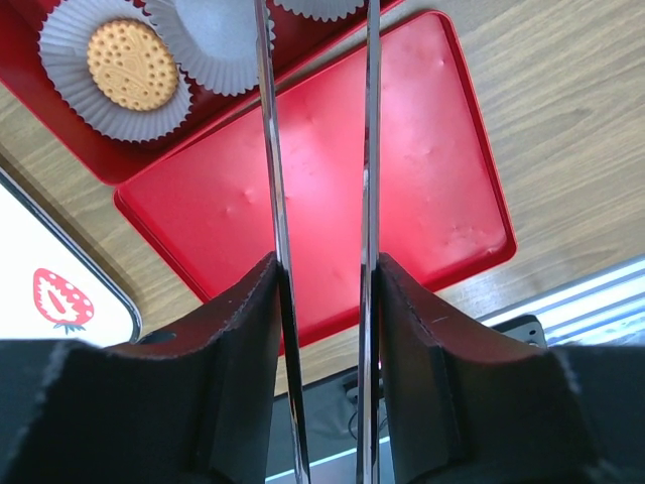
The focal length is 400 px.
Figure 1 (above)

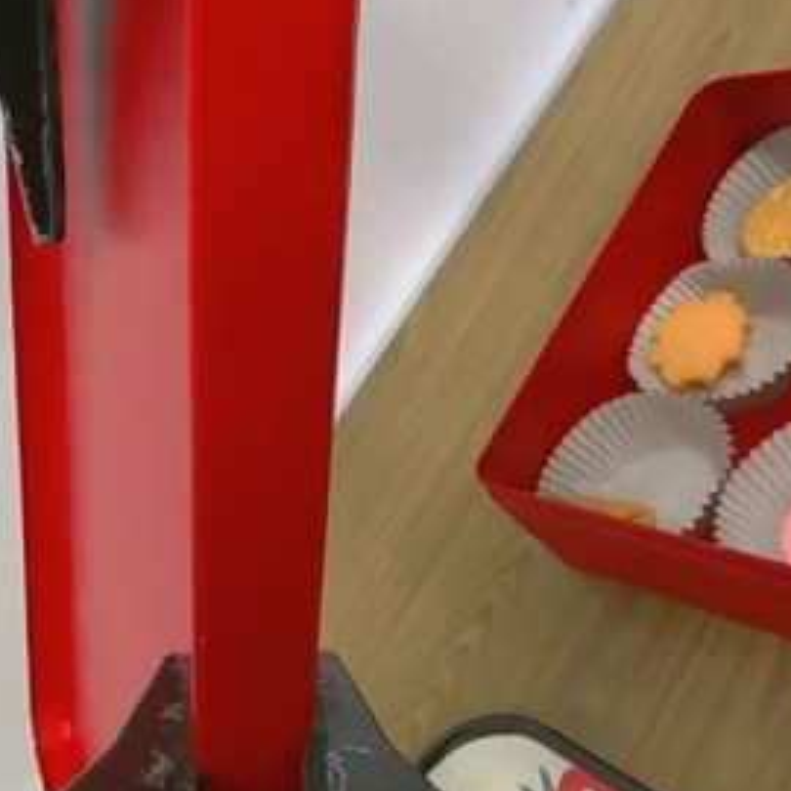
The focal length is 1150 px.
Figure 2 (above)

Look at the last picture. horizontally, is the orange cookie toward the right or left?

Right.

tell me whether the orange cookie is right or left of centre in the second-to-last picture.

Left.

